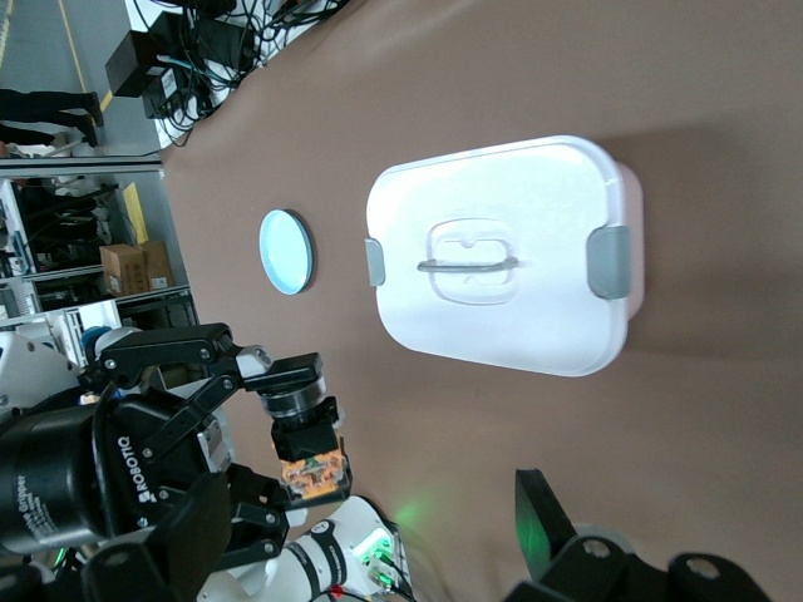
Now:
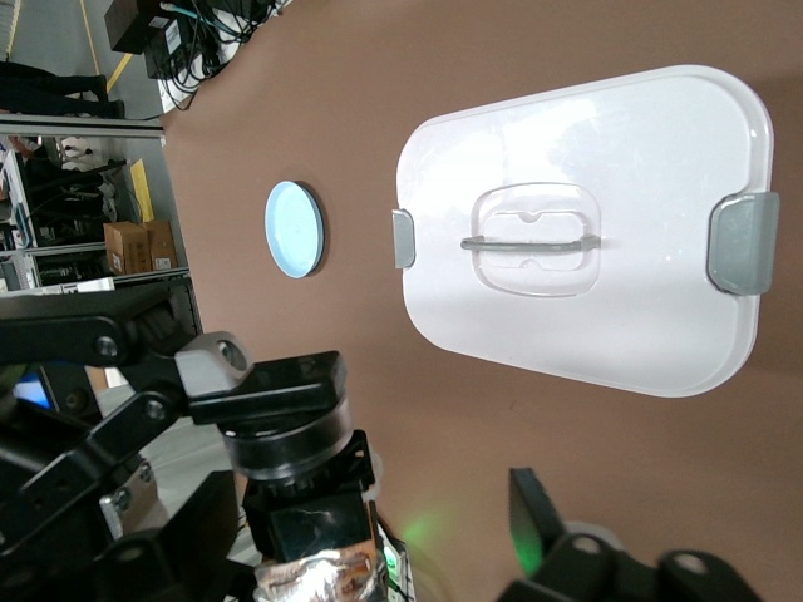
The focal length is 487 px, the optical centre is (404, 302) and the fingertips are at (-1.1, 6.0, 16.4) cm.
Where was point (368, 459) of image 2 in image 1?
[335, 409]
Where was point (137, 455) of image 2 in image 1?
[212, 412]
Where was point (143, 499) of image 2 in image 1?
[215, 438]
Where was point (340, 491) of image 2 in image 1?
[320, 423]
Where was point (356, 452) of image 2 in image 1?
[330, 406]
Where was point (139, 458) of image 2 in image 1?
[212, 415]
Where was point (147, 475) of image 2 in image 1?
[216, 425]
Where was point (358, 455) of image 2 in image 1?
[330, 408]
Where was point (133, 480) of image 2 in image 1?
[211, 426]
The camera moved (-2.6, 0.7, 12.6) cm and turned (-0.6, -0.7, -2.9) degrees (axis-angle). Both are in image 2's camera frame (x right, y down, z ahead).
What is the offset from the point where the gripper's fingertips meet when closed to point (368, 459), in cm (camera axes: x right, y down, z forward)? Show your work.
Match in image 1: (335, 409)
Lens distortion: small
Without the rotation = (335, 409) rotated by (0.6, 0.7, 2.9) degrees = (336, 400)
Shift in y = 400 - 459 = -59 px
Pixels from centre = 400 - 302 = 98 px
Depth = (focal length * move down - pixels from centre * move ahead) / shift = (487 * 0.7 - 98 * 12.6) / (-59) = (340.9 - 1234.8) / (-59) = -893.9 / (-59) = 15.2 cm
Right of the camera = (x - centre x) * depth / focal length = (368 - 404) * 15.2 / 487 = -1.1 cm
Down from the camera = (y - centre y) * depth / focal length = (459 - 302) * 15.2 / 487 = 4.9 cm
Offset = (right, down, depth) - fingertips = (-1.1, 4.9, 15.2) - (-1.1, 6.0, 16.4) = (0.0, -1.1, -1.2) cm
Would closing now pinch that exact spot? maybe
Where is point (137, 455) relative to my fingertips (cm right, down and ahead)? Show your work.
Match in image 1: (212, 412)
Lens distortion: small
Without the rotation = (212, 412) rotated by (0.6, 0.7, 2.9) degrees = (214, 397)
Shift in x = 214 - 137 = 77 px
Pixels from centre = 214 - 404 = -190 px
Depth = (focal length * move right - pixels from centre * move ahead) / shift = (487 * (-2.6) - (-190) * 12.6) / 77 = (-1266.2 - (-2394)) / 77 = 1127.8 / 77 = 14.6 cm
Right of the camera = (x - centre x) * depth / focal length = (137 - 404) * 14.6 / 487 = -8.0 cm
Down from the camera = (y - centre y) * depth / focal length = (455 - 302) * 14.6 / 487 = 4.6 cm
Offset = (right, down, depth) - fingertips = (-8.0, 4.6, 14.6) - (-1.1, 6.0, 16.4) = (-6.9, -1.4, -1.8) cm
Would closing now pinch that exact spot? no
